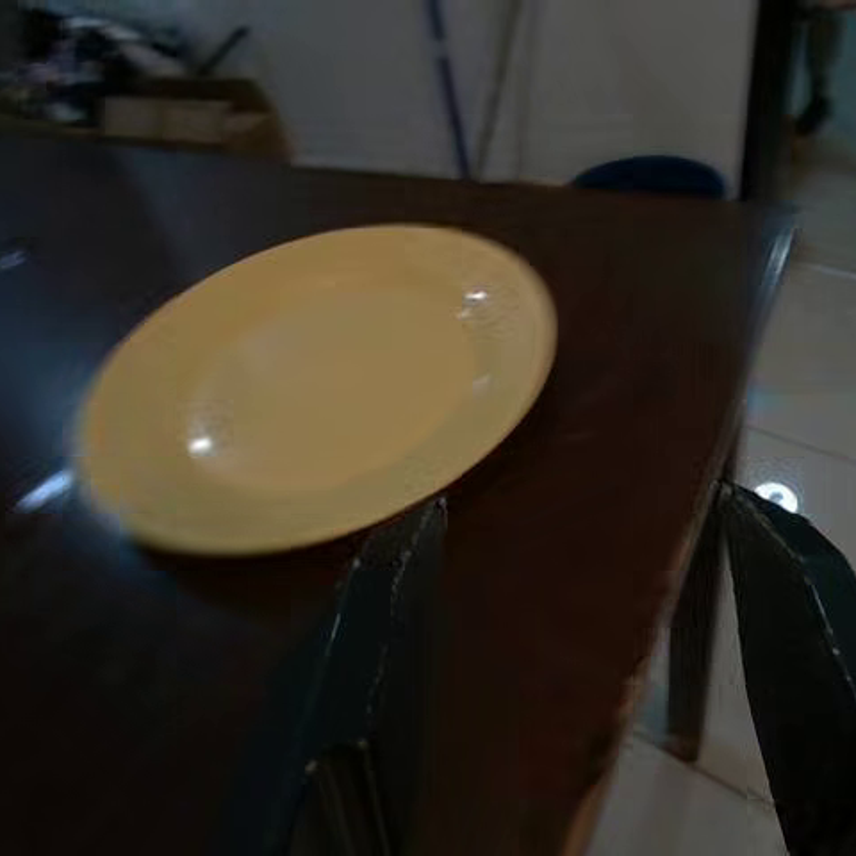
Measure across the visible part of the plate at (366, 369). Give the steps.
Physical size ≈ 21.9 cm
Edges: (78, 480), (549, 299)
Size in the image = sqrt((549 - 78)^2 + (480 - 299)^2) = 505 px
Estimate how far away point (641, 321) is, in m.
0.35
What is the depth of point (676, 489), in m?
0.28
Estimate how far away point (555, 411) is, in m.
0.31
